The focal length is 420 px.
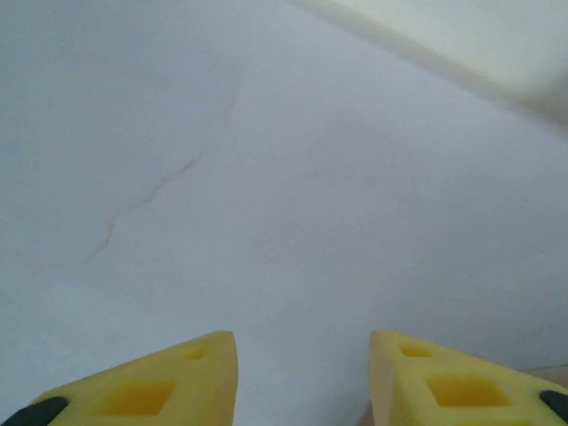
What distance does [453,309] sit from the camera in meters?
0.30

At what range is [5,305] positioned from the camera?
22.5 centimetres

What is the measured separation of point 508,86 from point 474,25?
0.276 ft

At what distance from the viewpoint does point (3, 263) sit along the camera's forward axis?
233mm

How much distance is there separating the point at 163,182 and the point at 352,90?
19.0cm

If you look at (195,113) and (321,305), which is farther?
(195,113)

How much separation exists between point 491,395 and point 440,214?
28.8 cm

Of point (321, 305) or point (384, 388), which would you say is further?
point (321, 305)

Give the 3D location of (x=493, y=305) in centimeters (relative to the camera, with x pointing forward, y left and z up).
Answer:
(31.5, -16.0, -7.1)

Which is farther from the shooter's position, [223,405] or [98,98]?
[98,98]

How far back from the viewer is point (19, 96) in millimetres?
276

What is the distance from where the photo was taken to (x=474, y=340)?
11.72 inches

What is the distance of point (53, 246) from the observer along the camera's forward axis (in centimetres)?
24.4

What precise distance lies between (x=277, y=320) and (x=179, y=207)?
97 millimetres

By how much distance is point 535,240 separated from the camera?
358 millimetres

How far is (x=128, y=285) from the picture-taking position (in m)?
0.25

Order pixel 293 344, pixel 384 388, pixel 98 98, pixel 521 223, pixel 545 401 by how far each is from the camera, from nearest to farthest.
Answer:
pixel 545 401 < pixel 384 388 < pixel 293 344 < pixel 98 98 < pixel 521 223

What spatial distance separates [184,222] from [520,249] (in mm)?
277

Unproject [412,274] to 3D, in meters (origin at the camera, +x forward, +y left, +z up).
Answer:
(0.306, -0.095, -0.045)

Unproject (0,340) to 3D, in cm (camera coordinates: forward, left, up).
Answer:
(21.8, 14.4, -6.5)

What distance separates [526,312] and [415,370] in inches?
12.01

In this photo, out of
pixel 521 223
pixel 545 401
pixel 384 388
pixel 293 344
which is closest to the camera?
pixel 545 401

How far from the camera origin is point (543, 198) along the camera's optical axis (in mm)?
384
